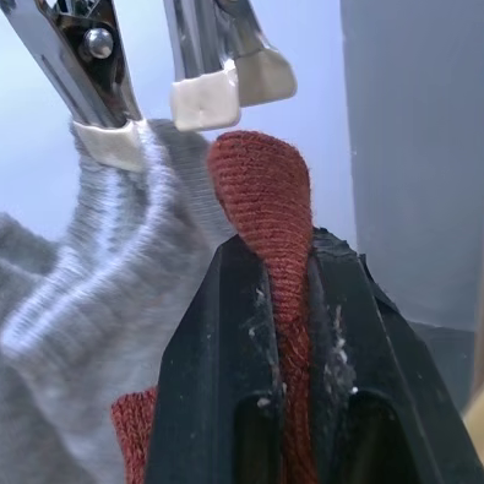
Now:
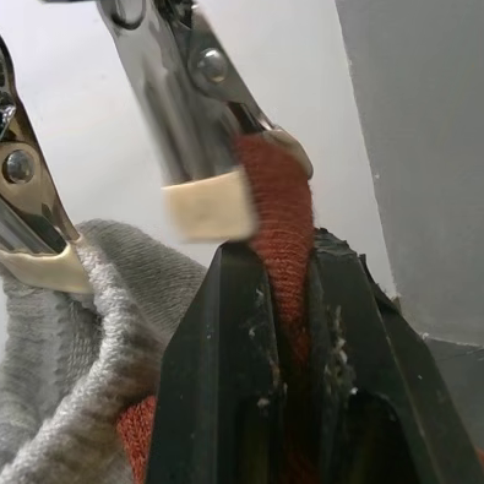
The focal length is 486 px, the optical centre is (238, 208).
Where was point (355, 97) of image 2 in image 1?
[344, 72]
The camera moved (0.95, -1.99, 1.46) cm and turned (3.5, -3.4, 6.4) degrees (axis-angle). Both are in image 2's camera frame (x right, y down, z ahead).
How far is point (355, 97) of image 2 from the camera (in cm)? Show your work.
Same point in image 1: (344, 72)
Lens distortion: small
Corrected for the turn = (344, 72) rotated by (-3.5, 3.4, -6.4) degrees = (358, 89)
Disparity in y = 89 - 97 = -8 px, too small to triangulate
Depth: about 94.2 cm
